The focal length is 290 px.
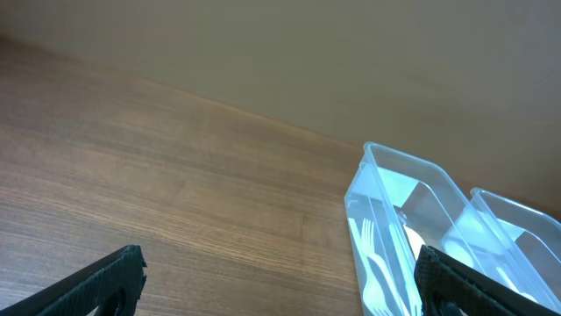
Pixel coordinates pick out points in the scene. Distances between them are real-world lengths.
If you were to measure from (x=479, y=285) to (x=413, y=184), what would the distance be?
41.1 cm

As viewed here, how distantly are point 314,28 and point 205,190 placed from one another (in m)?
0.36

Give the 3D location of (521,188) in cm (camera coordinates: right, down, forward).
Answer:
(59.6, 7.2, 69.5)

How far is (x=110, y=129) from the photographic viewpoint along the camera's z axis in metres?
0.41

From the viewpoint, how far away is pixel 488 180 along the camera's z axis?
2.256 feet

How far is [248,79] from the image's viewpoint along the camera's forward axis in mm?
587

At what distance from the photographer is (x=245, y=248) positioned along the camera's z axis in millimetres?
314

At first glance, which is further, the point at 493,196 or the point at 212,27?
the point at 212,27

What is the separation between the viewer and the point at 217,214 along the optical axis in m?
0.34

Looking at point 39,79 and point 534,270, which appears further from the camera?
point 39,79

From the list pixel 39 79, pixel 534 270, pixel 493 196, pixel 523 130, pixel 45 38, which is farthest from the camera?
pixel 523 130

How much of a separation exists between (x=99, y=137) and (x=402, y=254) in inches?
15.85

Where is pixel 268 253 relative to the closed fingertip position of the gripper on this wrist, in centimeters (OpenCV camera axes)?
(-1.3, 7.2, 22.5)

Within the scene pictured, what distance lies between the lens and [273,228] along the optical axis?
0.35m

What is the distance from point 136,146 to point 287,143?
269mm

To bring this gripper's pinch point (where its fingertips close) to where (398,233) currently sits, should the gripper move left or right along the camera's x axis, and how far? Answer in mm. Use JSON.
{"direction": "right", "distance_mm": 113}

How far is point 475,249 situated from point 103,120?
1.782 feet

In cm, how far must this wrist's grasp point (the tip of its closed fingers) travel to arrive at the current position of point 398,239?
21.0

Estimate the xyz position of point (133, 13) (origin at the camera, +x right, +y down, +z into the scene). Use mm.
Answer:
(-278, -274, 533)

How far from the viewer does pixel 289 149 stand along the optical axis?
0.54m

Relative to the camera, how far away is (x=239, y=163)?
0.45 m

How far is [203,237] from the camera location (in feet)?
1.01

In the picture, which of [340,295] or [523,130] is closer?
[340,295]

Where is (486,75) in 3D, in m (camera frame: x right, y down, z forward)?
(0.407, -0.164, 0.557)

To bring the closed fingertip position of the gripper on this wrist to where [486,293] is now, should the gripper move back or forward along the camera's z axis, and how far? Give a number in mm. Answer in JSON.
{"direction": "back", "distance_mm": 32}

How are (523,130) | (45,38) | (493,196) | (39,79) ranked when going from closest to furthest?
(493,196), (39,79), (45,38), (523,130)

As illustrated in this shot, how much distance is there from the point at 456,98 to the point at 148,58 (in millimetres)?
637
